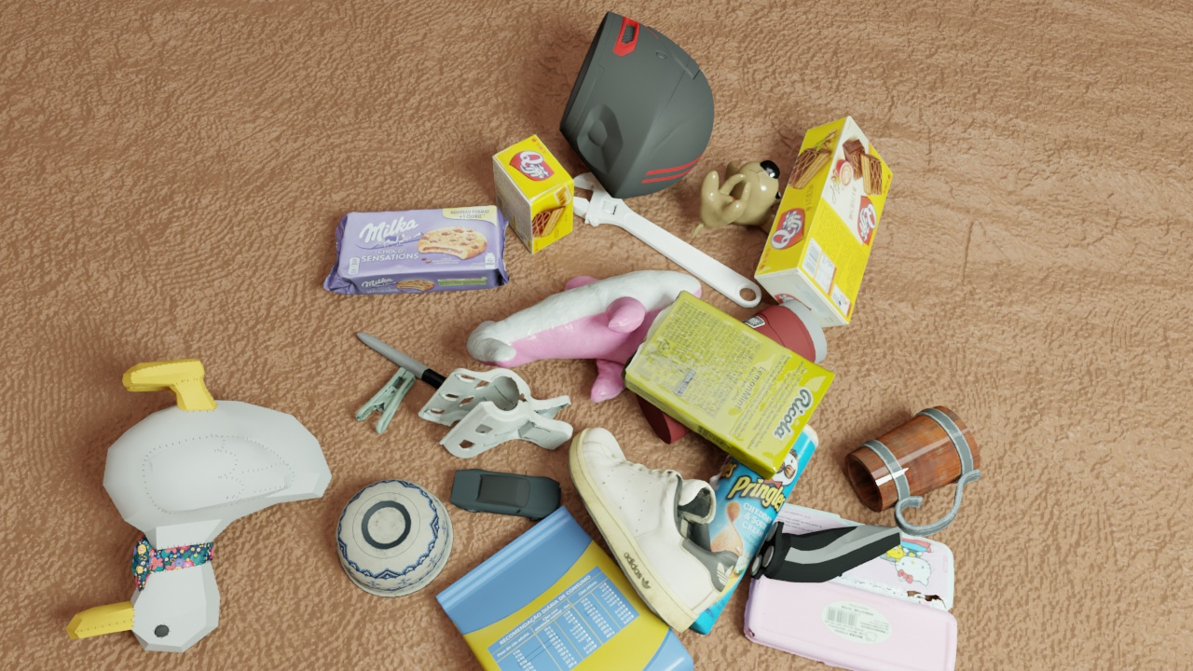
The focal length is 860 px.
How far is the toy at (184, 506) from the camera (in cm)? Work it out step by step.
Edge pixels: (202, 365), (141, 646)
True span across the view ≈ 27.4 cm
Span in pixels = √((202 − 141)² + (646 − 365)²) = 288 px
Depth = focal length × true span / span in pixels = 860 × 27.4 / 288 = 81.8 cm
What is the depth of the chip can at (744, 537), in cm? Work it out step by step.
Edge pixels: (807, 425), (692, 630)
True span across the view ≈ 23.5 cm
Span in pixels = √((807 − 692)² + (630 − 425)²) = 235 px
Depth = focal length × true span / span in pixels = 860 × 23.5 / 235 = 86.0 cm
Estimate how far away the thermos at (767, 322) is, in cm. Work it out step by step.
Edge pixels: (644, 417), (817, 320)
True span across the view ≈ 21.5 cm
Span in pixels = √((817 − 644)² + (417 − 320)²) = 198 px
Depth = focal length × true span / span in pixels = 860 × 21.5 / 198 = 93.4 cm
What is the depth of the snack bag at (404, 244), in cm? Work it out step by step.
Edge pixels: (323, 284), (507, 273)
True span across the view ≈ 21.3 cm
Span in pixels = √((507 − 323)² + (284 − 273)²) = 184 px
Depth = focal length × true span / span in pixels = 860 × 21.3 / 184 = 99.6 cm
